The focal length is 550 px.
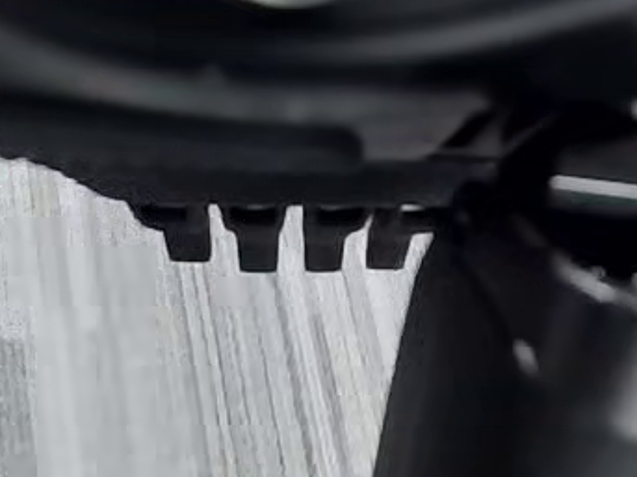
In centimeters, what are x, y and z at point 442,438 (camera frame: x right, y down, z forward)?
(1.1, 1.8, 4.9)

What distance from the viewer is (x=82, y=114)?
64mm

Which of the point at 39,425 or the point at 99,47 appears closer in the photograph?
the point at 99,47

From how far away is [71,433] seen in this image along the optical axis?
49.0 cm

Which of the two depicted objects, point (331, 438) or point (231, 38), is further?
point (331, 438)

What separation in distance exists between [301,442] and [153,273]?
233 millimetres

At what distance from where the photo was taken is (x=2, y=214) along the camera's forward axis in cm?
52.8

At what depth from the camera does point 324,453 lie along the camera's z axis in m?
0.563

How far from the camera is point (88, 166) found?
6.6 centimetres

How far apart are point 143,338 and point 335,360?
204 millimetres

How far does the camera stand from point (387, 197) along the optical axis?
6.5 cm

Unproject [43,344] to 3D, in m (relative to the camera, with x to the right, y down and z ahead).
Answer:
(-0.260, 0.100, 0.505)

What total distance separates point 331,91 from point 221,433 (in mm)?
537

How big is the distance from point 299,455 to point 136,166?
54.2cm

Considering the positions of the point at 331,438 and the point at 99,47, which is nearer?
the point at 99,47

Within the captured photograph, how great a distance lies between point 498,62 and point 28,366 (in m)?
0.547

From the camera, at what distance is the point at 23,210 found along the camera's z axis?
1.756 feet

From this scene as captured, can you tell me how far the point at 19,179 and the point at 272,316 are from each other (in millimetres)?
284

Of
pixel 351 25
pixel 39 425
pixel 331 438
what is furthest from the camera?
pixel 331 438

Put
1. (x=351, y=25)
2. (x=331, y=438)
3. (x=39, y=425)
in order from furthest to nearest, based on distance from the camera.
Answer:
(x=331, y=438)
(x=39, y=425)
(x=351, y=25)

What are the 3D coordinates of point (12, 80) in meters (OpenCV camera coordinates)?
(-0.034, -0.017, 0.063)

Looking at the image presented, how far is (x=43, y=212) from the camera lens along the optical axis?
21.30 inches

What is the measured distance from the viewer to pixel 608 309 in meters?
0.039
